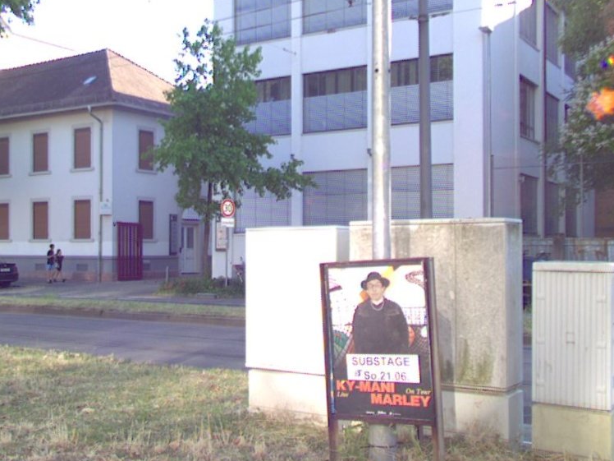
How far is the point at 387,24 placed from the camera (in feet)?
15.5

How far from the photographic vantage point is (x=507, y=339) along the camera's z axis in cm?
540

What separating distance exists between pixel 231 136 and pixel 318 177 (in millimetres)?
4673

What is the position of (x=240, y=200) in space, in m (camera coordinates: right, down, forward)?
(-2.75, -1.15, 32.93)

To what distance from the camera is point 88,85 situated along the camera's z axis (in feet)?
128

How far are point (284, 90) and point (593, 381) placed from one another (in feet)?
77.7

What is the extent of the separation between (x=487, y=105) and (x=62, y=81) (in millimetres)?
22913

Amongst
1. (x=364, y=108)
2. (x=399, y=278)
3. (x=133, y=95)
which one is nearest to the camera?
(x=399, y=278)

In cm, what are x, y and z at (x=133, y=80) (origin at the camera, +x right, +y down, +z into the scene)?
(-899, -754, 4158)

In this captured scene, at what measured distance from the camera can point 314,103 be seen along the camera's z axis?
103 ft

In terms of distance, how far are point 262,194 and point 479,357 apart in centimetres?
2179

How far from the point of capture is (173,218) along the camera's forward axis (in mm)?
39967

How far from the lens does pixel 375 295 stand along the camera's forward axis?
4625mm

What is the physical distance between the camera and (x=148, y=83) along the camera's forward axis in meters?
42.8

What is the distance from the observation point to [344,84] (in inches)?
1231

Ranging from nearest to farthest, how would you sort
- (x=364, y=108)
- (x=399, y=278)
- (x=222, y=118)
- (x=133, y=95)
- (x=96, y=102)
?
(x=399, y=278) < (x=222, y=118) < (x=364, y=108) < (x=96, y=102) < (x=133, y=95)

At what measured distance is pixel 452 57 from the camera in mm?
28713

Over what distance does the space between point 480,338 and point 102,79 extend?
119 ft

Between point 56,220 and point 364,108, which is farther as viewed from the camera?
point 56,220

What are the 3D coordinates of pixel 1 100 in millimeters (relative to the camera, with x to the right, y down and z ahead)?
(-16379, -6759, 42269)

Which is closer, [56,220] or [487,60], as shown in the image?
[487,60]

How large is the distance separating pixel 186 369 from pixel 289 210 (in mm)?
21345

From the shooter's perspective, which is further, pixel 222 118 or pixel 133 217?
pixel 133 217
